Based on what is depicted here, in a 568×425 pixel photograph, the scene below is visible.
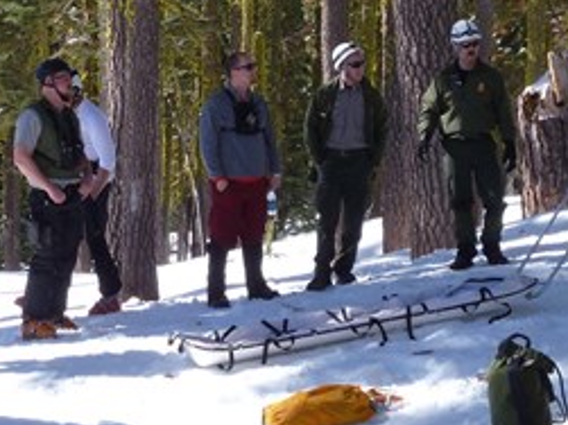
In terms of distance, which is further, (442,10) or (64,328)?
(442,10)

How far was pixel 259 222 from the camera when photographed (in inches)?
387

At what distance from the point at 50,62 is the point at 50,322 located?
2.19 m

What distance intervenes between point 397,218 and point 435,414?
835 centimetres

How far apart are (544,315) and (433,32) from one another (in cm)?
420

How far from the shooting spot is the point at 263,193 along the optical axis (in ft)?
32.3

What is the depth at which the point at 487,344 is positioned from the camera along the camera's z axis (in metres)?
7.87

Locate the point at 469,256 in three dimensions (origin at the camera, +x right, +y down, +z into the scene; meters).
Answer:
(1.62, 0.39, 10.05)

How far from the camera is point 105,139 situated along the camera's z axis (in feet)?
32.0

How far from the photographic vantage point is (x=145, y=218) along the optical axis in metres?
11.6

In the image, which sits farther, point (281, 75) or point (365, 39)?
point (281, 75)

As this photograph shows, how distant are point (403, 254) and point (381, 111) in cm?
351

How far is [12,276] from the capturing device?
1786cm

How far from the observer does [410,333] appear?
27.1 ft

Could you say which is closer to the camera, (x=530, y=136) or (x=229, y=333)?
(x=229, y=333)

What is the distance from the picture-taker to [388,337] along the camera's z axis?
8271 millimetres

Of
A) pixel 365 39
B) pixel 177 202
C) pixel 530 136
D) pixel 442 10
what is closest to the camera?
pixel 442 10

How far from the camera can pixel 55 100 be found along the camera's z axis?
932 centimetres

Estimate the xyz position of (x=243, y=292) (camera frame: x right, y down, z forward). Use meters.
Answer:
(-0.40, 0.78, 11.04)

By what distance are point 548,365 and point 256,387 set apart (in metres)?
2.17

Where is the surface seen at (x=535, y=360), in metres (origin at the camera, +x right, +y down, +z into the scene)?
(1.36, 0.80, 6.20)

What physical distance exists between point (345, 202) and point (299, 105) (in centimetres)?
2613

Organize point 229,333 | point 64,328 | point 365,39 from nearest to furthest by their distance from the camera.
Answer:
1. point 229,333
2. point 64,328
3. point 365,39
